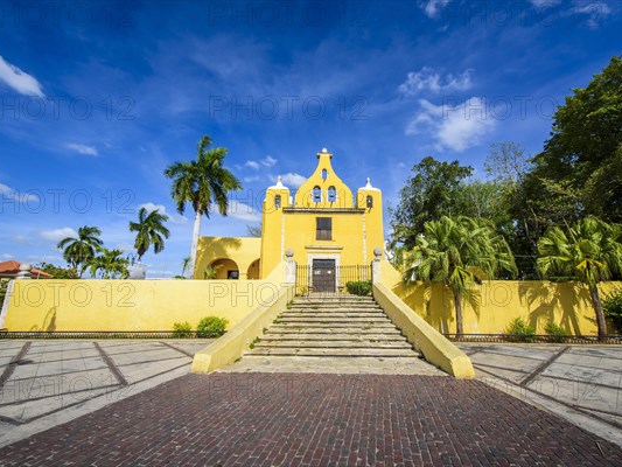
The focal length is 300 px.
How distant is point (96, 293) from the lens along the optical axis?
13.3 m

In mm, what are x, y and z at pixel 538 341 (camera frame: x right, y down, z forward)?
(8737, 4131, 11020)

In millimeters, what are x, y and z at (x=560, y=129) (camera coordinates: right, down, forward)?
(15699, -6556, 17984)

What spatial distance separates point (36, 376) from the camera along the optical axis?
265 inches

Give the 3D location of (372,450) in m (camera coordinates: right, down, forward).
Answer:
(0.69, 2.40, 3.27)

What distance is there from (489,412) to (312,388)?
2871mm

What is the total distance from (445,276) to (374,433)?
8853 mm

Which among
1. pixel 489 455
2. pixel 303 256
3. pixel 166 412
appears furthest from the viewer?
pixel 303 256

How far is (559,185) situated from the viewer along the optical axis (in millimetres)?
15849

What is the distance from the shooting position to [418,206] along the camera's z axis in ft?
88.7

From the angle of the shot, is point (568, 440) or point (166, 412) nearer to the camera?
point (568, 440)

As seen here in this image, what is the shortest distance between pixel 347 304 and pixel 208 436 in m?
8.25

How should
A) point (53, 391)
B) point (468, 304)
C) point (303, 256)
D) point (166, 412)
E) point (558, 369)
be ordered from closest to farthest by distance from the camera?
point (166, 412) < point (53, 391) < point (558, 369) < point (468, 304) < point (303, 256)

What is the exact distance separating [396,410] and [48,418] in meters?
4.98

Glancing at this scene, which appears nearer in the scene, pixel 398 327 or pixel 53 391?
pixel 53 391

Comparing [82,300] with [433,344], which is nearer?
[433,344]

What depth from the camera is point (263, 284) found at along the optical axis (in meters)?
13.0

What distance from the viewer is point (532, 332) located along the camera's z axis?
1160cm

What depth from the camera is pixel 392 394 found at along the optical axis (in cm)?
507

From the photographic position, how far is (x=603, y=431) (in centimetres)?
366

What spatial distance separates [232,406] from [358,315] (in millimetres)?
6366

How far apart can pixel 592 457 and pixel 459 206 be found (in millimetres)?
24680

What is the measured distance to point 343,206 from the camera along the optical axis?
1878cm
